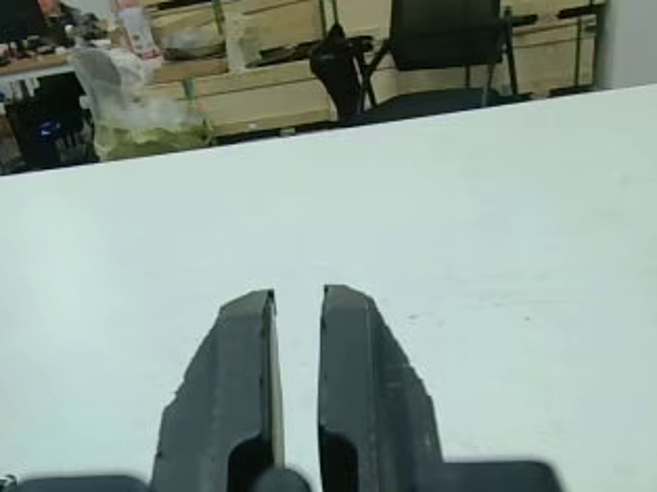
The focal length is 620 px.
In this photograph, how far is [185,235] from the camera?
1.417 ft

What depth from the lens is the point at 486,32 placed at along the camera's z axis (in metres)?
2.213

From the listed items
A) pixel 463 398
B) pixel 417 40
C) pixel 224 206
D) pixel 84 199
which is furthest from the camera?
pixel 417 40

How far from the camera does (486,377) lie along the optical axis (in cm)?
23.4

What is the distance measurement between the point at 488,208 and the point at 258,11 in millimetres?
2554

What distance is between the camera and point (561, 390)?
22.0 centimetres

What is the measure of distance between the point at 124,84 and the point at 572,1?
170.3cm

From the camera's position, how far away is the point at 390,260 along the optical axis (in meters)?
0.347

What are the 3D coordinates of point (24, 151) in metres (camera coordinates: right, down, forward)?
(-1.689, -0.519, 3.470)

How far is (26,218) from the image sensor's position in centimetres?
53.5

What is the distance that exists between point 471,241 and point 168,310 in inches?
6.74

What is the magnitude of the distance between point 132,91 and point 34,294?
7.596 ft

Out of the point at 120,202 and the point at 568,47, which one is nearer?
the point at 120,202

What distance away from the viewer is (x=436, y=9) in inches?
89.73

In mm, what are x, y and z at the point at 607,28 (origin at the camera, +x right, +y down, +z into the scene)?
(990, -763, 2376)

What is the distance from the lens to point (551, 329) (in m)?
0.259

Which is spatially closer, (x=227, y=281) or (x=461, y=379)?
(x=461, y=379)

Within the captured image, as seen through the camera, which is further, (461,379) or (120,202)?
(120,202)

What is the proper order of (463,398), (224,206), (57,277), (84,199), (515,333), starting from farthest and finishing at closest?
(84,199)
(224,206)
(57,277)
(515,333)
(463,398)

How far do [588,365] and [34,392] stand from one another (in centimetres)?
23.4

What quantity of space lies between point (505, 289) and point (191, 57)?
2720 millimetres

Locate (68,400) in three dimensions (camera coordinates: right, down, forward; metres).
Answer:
(-0.113, 0.067, 0.259)

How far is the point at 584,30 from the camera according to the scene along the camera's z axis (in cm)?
244.3
